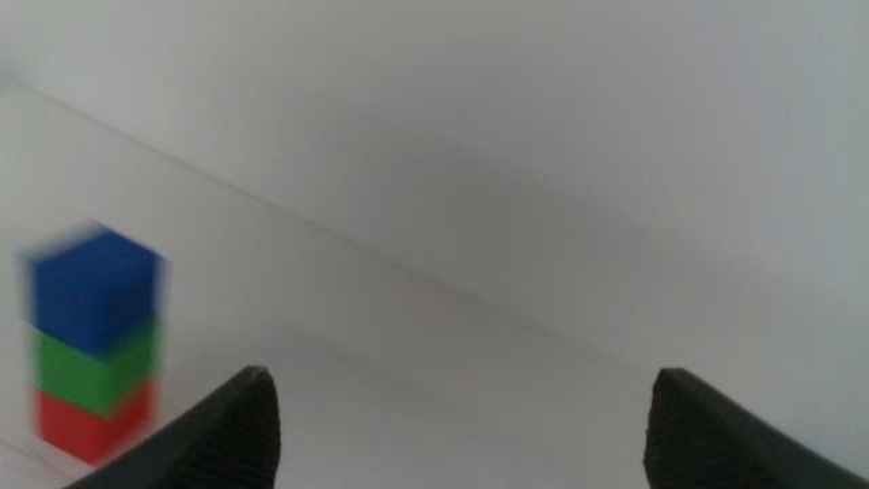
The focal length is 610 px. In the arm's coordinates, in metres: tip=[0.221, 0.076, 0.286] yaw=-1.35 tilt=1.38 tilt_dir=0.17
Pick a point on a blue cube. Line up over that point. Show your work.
Blue cube: at (93, 291)
Spot straight below the gripper: below the image
Gap right in the image ≈ -0.151 m
Gap up in the image ≈ 0.176 m
Image right, in the arm's axes = (cos(yaw), sin(yaw)) = (cos(-1.35), sin(-1.35)) = (0.219, -0.976)
Image up, in the arm's axes = (-sin(yaw), cos(yaw)) = (0.976, 0.219)
Move = gap right · image right + gap up · image up = -0.151 · (0.219, -0.976) + 0.176 · (0.976, 0.219) = (0.139, 0.186) m
New position = tip + move = (0.221, 0.076) + (0.139, 0.186) = (0.360, 0.262) m
Length of the move = √(0.139² + 0.186²) = 0.232 m
Lined up to begin with (within 0.02 m)? 0.232 ≥ 0.02, so no
